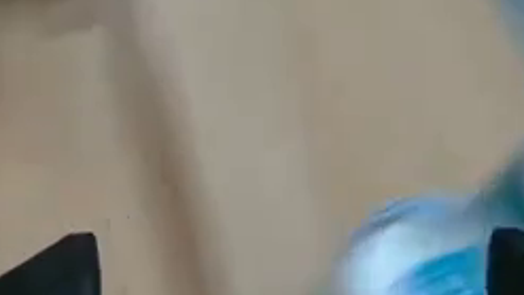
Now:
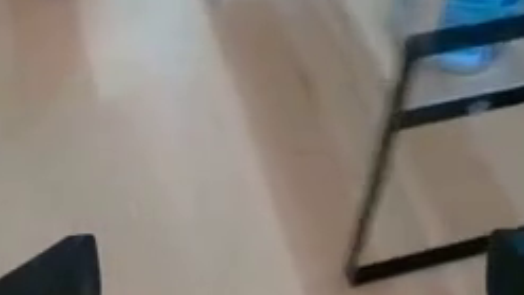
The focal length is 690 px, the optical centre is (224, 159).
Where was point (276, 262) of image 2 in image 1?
out of view
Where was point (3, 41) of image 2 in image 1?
out of view
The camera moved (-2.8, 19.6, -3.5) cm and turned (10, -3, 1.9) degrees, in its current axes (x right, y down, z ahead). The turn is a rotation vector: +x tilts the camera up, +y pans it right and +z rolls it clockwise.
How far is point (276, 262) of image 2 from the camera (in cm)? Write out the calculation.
Same point in image 1: out of view, so can't triangulate
Depth ≈ 39.8 cm
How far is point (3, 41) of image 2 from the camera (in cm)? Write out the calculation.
Same point in image 1: out of view, so can't triangulate
Depth ≈ 50.9 cm
